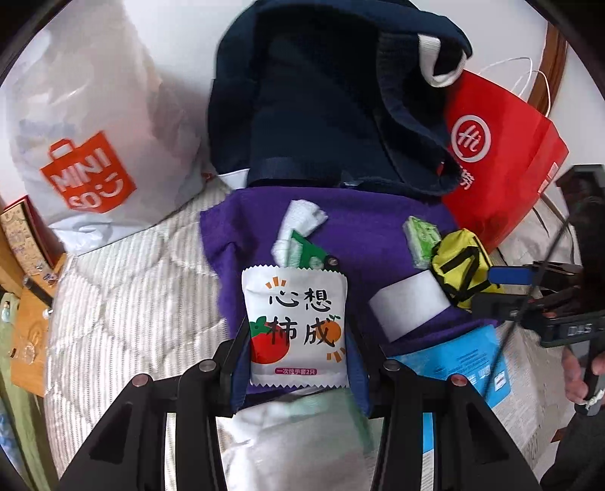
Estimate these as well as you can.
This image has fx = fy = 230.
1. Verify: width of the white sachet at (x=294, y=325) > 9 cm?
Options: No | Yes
No
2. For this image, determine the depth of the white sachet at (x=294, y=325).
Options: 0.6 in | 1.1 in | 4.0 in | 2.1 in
4.0 in
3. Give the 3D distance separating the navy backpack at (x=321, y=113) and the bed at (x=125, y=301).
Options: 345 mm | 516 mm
345 mm
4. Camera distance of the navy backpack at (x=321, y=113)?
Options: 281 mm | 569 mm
281 mm
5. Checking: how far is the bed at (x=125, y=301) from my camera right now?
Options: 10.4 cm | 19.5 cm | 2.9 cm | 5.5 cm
19.5 cm
